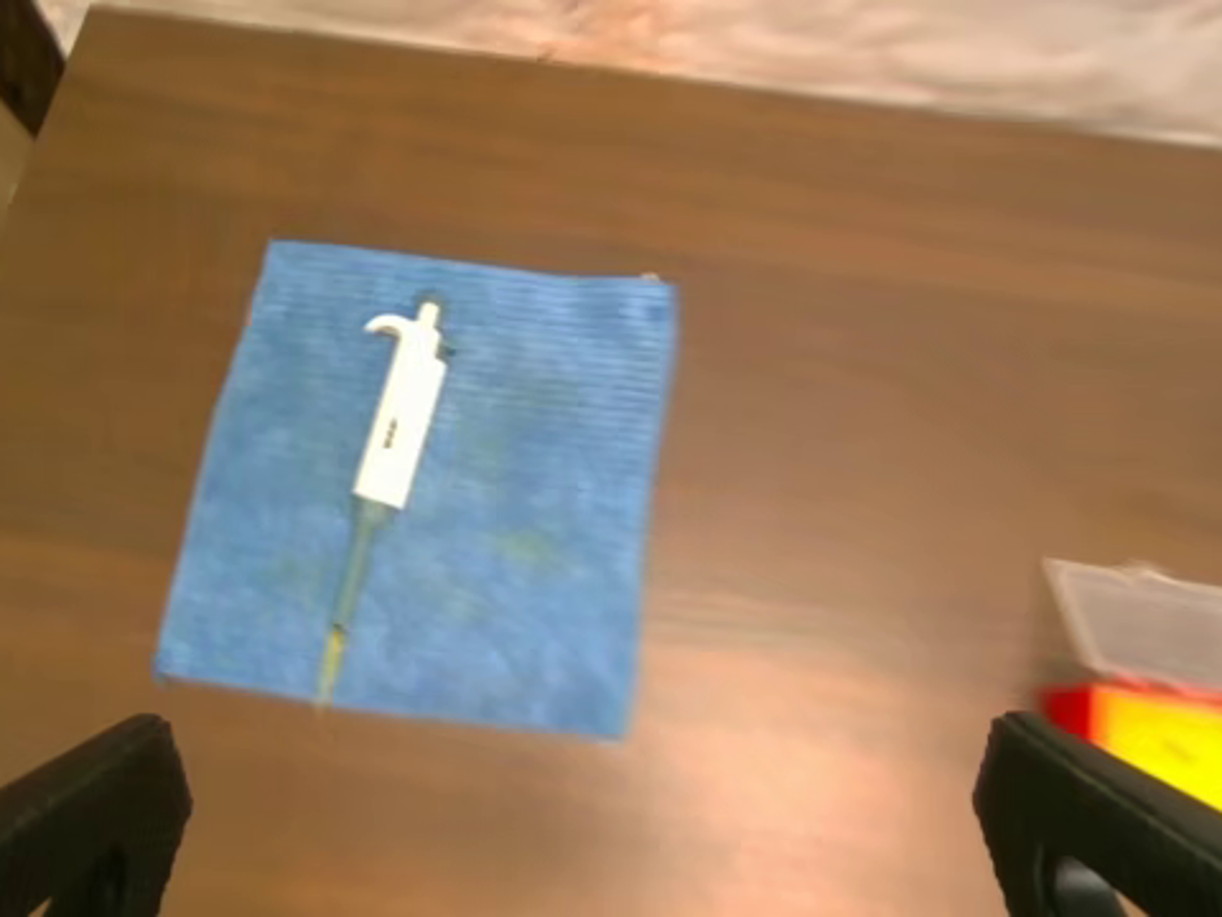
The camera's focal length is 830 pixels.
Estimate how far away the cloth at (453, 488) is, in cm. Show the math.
Actual size ≈ 29.0 cm
Opposite edges: (204, 460), (647, 511)
Size in the image = √((647 - 204)² + (511 - 460)²) = 446 px
Distance = focal length × actual size / size in the image = 830 × 29.0 / 446 = 54.0 cm
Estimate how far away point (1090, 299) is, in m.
0.57
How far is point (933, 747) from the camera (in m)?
0.49
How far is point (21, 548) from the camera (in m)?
0.52
